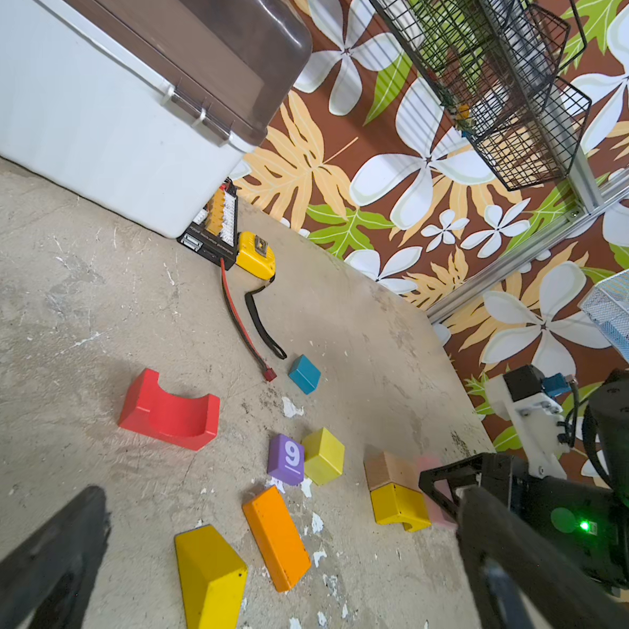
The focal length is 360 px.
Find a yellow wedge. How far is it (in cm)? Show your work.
Location: (211, 576)
Edge pixels: (180, 582), (248, 572)
Size in the image = sqrt((248 - 180)^2 + (582 - 572)^2) = 69 px
Real size: about 4.0 cm
Distance = focal length * real size / size in the image = 360 * 4.0 / 69 = 20.9 cm
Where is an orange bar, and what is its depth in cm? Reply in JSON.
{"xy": [276, 537], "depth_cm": 25.6}
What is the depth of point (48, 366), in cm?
23.1
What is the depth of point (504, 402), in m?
0.324
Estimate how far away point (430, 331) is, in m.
0.831
